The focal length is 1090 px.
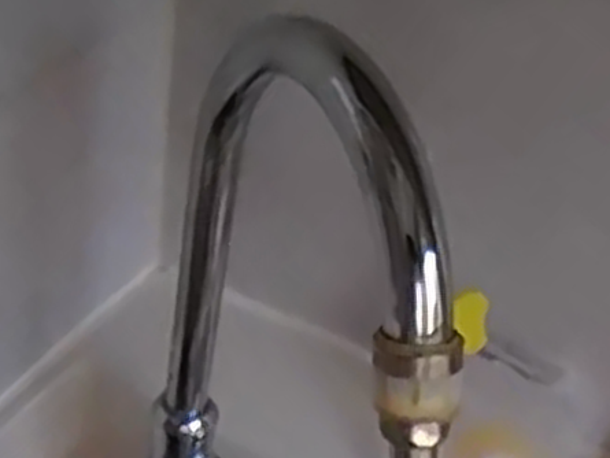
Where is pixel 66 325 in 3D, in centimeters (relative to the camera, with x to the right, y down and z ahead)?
(-15.6, 6.3, 69.5)

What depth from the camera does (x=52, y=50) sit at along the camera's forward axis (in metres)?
0.561

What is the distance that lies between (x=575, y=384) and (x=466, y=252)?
10.0cm

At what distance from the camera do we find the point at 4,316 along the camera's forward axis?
614 millimetres

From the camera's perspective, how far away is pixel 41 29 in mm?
544

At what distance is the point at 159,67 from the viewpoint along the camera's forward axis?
0.673m

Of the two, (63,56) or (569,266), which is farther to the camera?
(569,266)

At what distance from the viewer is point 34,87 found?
562mm

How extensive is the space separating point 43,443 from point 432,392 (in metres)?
0.390

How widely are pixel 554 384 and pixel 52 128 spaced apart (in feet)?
1.069

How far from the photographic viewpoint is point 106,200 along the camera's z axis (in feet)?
2.256

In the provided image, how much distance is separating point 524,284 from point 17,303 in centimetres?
29.3

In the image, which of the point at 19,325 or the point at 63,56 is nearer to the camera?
the point at 63,56

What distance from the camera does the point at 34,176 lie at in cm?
59.1

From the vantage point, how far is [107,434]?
0.740 m

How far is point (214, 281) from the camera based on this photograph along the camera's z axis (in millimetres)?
549

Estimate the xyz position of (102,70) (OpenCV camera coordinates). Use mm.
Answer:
(-117, -90, 619)

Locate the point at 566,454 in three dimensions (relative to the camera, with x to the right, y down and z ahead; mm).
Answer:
(151, 134, 668)

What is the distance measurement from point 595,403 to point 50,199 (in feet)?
1.108

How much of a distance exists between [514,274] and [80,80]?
27.1cm
